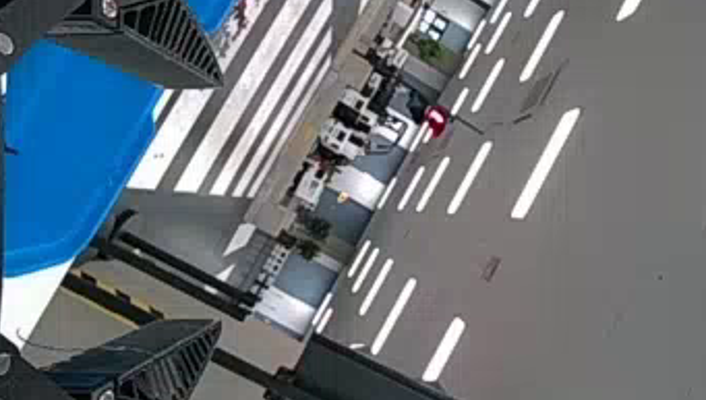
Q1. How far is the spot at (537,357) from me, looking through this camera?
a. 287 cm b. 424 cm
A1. a

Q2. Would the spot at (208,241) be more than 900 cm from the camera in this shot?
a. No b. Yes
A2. a

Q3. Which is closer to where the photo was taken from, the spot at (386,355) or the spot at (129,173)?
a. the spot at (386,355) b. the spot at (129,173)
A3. b

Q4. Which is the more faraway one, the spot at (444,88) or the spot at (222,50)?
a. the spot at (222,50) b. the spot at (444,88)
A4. b

